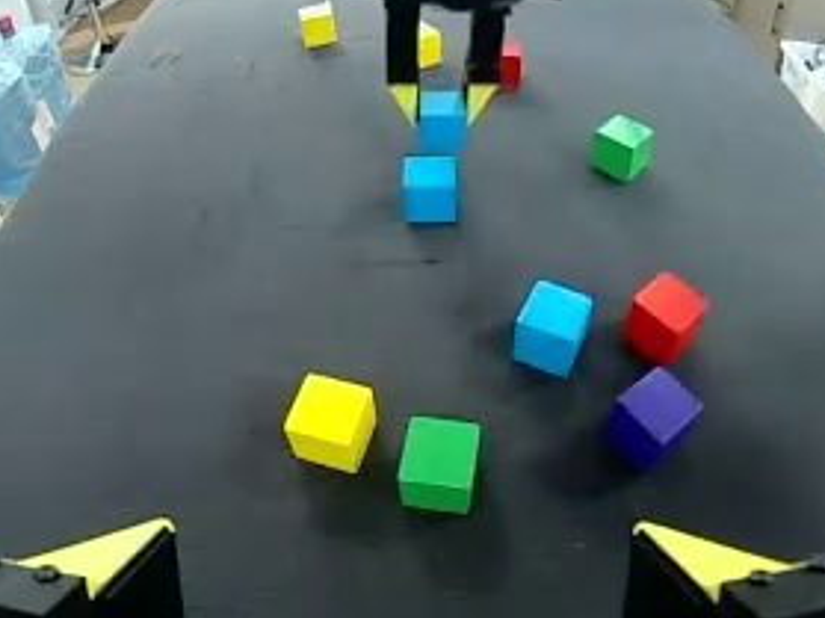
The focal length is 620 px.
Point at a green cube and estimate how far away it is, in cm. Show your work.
Pixel: (442, 447)
Endpoints: (433, 508), (443, 420)
Apparent size = sqrt((443 - 433)^2 + (508 - 420)^2) = 89 px
Actual size: about 3.7 cm
Depth = focal length * actual size / apparent size = 620 * 3.7 / 89 = 25.8 cm
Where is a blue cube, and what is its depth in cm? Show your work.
Pixel: (554, 323)
Endpoints: (535, 369), (566, 289)
Apparent size = sqrt((566 - 535)^2 + (369 - 289)^2) = 86 px
Actual size: about 4.2 cm
Depth = focal length * actual size / apparent size = 620 * 4.2 / 86 = 30.3 cm
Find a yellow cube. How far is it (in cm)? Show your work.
Pixel: (329, 424)
Endpoints: (291, 410), (370, 434)
Apparent size = sqrt((370 - 291)^2 + (434 - 410)^2) = 83 px
Actual size: about 3.6 cm
Depth = focal length * actual size / apparent size = 620 * 3.6 / 83 = 26.9 cm
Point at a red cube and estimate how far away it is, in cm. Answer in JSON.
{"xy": [663, 314], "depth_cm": 28.6}
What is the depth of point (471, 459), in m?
0.246
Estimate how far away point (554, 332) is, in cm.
28.3
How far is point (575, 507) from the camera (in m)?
0.258
